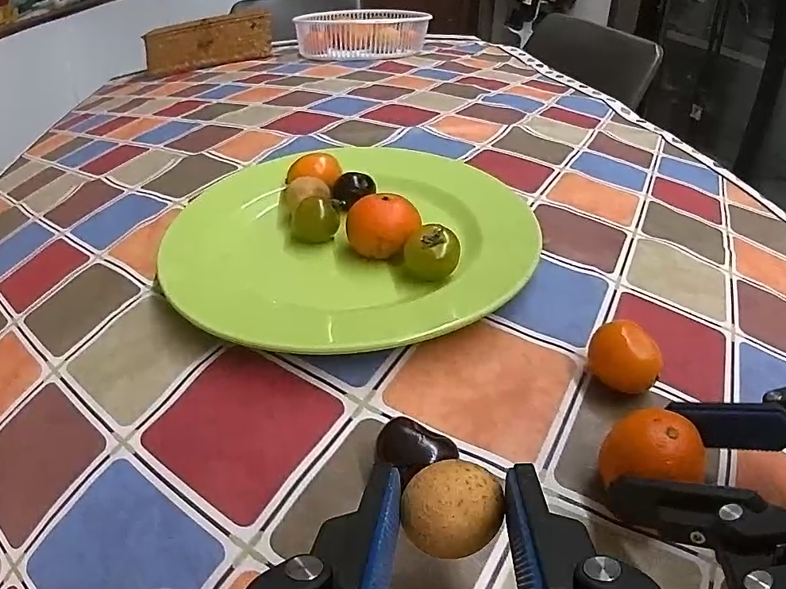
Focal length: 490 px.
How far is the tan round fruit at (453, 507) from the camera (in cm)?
12.5
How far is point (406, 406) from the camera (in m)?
0.197
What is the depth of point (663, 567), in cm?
15.1
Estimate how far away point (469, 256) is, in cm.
26.3
